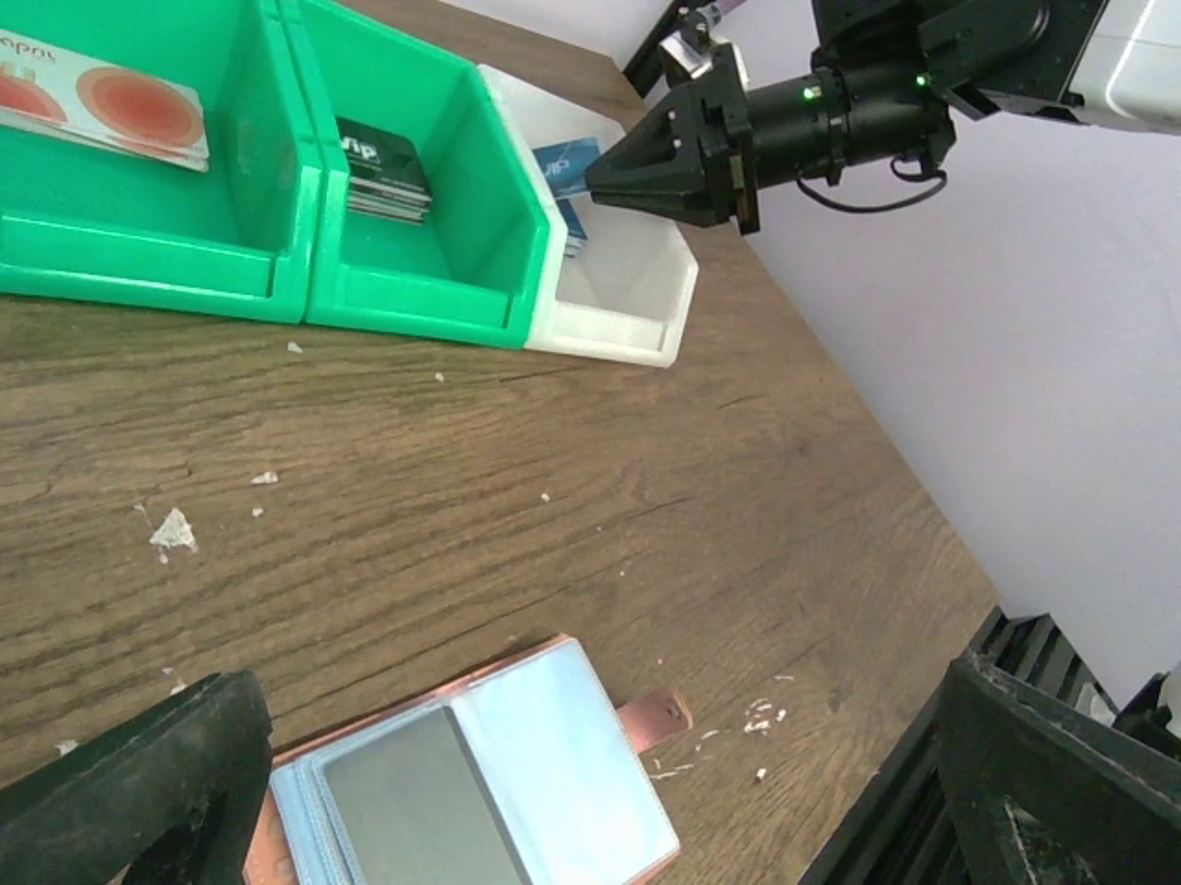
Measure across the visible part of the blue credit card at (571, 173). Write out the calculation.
True span ≈ 3.6 cm
Endpoints: (564, 142), (576, 194)
Span in the image = √((576 - 564)² + (194 - 142)²) = 53 px
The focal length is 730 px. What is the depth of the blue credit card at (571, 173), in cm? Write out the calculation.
Distance from the camera = focal length · true span / span in the image = 730 · 3.6 / 53 = 49.6 cm
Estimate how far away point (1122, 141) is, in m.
0.587
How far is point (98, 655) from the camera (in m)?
0.231
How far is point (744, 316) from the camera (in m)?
0.653
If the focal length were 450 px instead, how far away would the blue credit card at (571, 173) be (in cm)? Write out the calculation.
Distance from the camera = focal length · true span / span in the image = 450 · 3.6 / 53 = 30.6 cm
